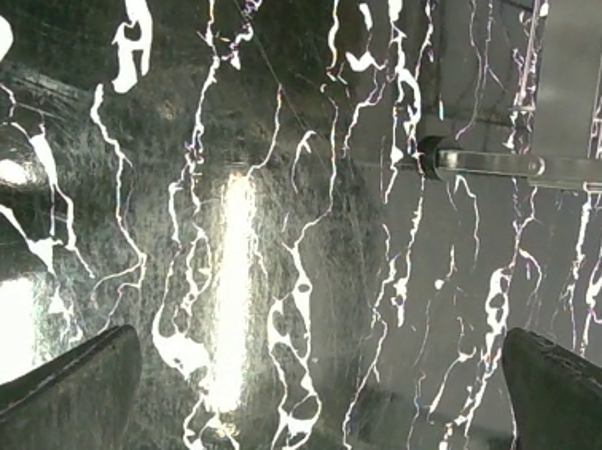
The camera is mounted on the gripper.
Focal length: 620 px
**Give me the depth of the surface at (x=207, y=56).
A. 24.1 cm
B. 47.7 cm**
A

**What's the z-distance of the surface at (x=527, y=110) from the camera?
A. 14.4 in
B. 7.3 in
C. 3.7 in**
A

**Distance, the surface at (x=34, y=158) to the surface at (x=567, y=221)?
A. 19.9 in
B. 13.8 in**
B

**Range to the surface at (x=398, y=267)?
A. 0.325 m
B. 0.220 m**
A

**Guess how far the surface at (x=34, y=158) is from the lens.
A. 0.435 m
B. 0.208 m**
B

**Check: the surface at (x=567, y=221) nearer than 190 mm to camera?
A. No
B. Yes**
A

